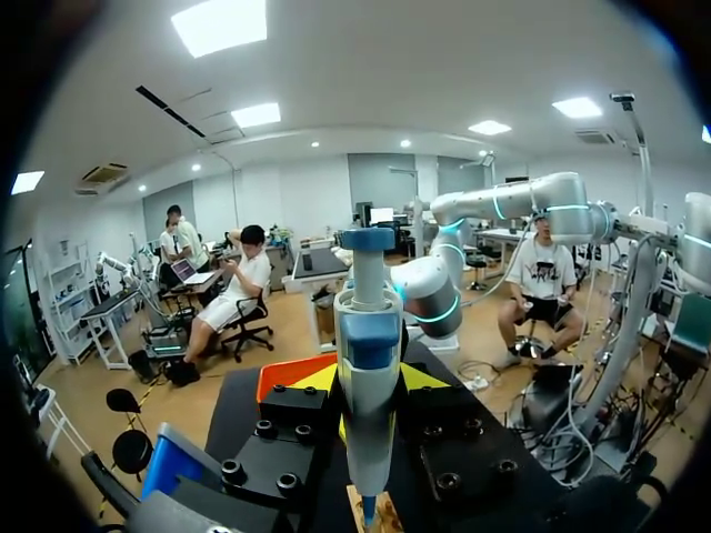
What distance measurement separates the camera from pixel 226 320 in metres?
1.780

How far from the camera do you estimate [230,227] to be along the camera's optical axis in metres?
4.548

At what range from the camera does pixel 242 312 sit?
189.8cm

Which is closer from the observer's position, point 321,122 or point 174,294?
point 174,294

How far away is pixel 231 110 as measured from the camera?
73.82 inches

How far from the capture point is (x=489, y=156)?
373.0cm

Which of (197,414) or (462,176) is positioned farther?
(462,176)

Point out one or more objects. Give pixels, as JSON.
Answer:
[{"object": "rack", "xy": [383, 514]}, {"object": "pipette", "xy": [367, 355]}]

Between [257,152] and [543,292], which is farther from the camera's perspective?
[257,152]

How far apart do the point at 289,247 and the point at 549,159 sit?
645.8cm

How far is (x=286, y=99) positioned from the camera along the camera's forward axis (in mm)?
2020

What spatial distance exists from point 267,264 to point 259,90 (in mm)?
1845

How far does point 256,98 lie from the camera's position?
5.890 feet

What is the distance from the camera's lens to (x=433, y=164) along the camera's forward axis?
5.539 meters

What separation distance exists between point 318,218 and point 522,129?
461.2cm

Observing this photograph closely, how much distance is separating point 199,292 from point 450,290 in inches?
81.45

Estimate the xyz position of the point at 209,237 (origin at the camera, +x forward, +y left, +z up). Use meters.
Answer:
(4.443, 3.555, 0.926)

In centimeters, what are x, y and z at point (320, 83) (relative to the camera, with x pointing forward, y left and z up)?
(181.3, 47.9, 203.3)
